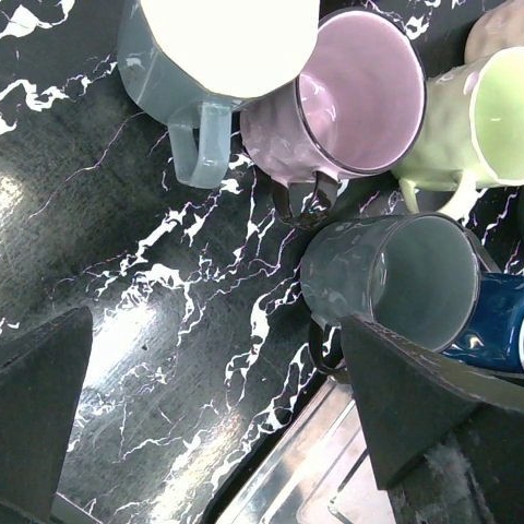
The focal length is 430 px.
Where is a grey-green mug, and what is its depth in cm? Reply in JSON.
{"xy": [403, 273], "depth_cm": 32.5}
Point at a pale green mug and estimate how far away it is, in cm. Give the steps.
Position in the image: (490, 133)
Opposite edges: (448, 72), (502, 186)
Apparent size = √((502 − 448)² + (186 − 72)²) = 126 px
True size ≈ 8.4 cm
Depth = focal length × true size / apparent size = 430 × 8.4 / 126 = 28.7 cm
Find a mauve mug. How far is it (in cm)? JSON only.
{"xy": [345, 120], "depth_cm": 30.3}
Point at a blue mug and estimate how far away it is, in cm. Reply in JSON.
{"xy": [517, 332], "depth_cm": 27.8}
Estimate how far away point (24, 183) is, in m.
0.254
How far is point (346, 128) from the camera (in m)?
0.303
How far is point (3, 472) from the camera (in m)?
0.087
